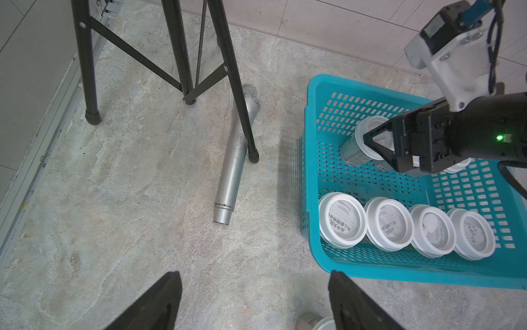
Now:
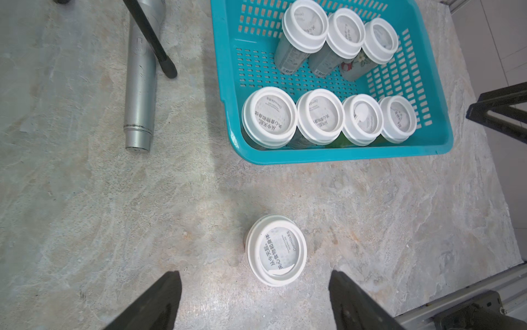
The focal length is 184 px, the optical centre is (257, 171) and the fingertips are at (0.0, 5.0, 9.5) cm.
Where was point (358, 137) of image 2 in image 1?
[426, 250]
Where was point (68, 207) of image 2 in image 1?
[161, 262]
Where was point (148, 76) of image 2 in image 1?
[240, 165]
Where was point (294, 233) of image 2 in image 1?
out of view
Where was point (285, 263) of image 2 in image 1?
out of view
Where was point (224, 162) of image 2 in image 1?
[286, 242]
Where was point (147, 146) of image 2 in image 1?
[228, 221]
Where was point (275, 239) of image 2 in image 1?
out of view
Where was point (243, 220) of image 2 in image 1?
[297, 305]
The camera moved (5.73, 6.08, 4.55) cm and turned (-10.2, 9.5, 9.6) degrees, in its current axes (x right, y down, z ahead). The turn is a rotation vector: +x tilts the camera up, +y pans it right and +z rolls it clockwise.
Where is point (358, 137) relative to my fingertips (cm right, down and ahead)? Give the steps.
Match in image 1: (426, 250)
Lens distortion: small, but non-square pixels can throw off triangulation
Depth by eye: about 26.2 cm
Right of the camera: about 14.4 cm
Down from the camera: about -4.5 cm
Offset = (right, down, depth) - fingertips = (14.4, -4.5, 26.2) - (0.0, 5.0, 9.5) = (14.4, -9.5, 16.7) cm
Would closing now pinch that exact spot? no
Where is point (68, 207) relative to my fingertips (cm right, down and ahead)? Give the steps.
Match in image 1: (161, 262)
Lens distortion: small
With the camera's turn undone = (161, 262) rotated by (10.2, -9.5, -9.6) degrees = (143, 248)
Disparity in x = 143 - 68 = 75 px
Pixels from centre = 143 - 257 = -114 px
Depth = (focal length * move right - pixels from centre * move ahead) / disparity = (184 * 5.73 - (-114) * 4.55) / 75 = (1054.32 - (-518.7)) / 75 = 1573.02 / 75 = 21.0 cm
Right of the camera: about -21.5 cm
Down from the camera: about 3.8 cm
Offset = (right, down, depth) - fingertips = (-21.5, 3.8, 21.0) - (0.0, 5.0, 9.5) = (-21.5, -1.2, 11.5) cm
Would closing now pinch that exact spot? no
